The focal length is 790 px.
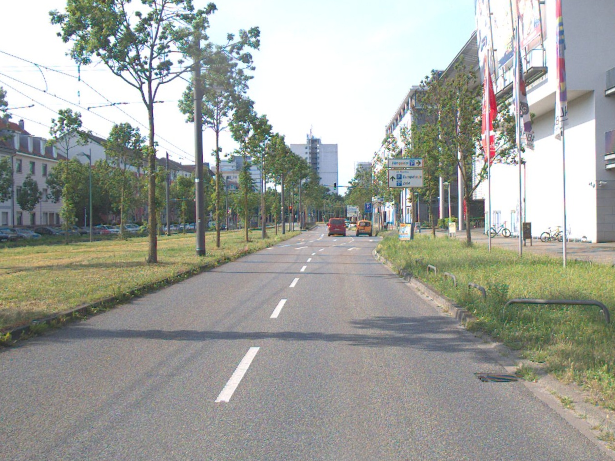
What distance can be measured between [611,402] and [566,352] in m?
2.16

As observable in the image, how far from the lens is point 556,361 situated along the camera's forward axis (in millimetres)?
8334

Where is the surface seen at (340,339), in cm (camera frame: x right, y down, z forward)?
(45, 139, 1054)

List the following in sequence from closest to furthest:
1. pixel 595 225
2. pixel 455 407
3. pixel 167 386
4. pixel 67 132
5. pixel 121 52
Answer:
pixel 455 407 < pixel 167 386 < pixel 121 52 < pixel 595 225 < pixel 67 132

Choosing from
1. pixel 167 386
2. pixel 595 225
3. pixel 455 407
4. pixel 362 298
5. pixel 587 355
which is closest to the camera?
pixel 455 407

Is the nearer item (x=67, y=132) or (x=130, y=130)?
(x=67, y=132)

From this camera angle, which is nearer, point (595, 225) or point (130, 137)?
point (595, 225)

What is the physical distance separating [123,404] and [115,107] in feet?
81.5

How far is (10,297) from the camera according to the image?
14.6 m

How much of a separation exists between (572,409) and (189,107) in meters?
32.0

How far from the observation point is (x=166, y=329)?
11.3 meters

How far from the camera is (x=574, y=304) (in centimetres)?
1077

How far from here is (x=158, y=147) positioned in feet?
79.3

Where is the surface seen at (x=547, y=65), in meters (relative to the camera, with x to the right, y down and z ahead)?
(14.22, -9.34, 45.71)

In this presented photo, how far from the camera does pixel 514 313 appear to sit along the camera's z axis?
11.2m

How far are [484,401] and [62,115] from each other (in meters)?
46.3

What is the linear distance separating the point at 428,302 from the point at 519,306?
9.57 feet

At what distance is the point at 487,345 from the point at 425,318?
2.86 metres

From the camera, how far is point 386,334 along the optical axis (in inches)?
435

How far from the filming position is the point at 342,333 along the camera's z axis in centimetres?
1098

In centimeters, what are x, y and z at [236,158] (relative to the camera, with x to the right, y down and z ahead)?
(-445, -431, 4983)

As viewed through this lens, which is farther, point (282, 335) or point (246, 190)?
point (246, 190)

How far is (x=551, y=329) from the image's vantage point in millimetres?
10125
